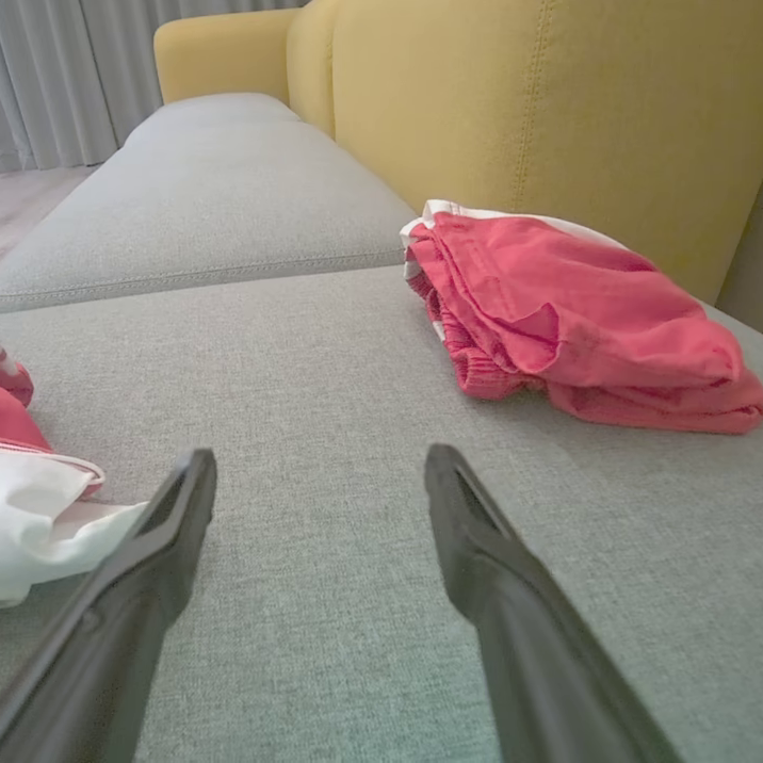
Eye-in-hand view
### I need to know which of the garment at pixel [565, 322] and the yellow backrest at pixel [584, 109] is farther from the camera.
the yellow backrest

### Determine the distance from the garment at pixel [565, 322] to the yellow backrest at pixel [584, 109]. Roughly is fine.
approximately 40 cm

